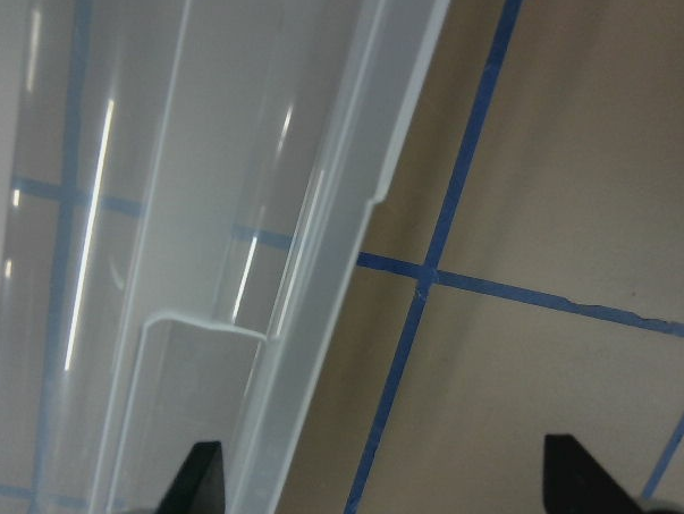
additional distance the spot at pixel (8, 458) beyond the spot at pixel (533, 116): 5.6 centimeters
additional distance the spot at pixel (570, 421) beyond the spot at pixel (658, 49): 8.5 centimeters
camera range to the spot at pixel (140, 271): 34.8 centimeters
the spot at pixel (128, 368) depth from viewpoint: 37.0 centimeters
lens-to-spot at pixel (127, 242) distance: 34.1 centimeters
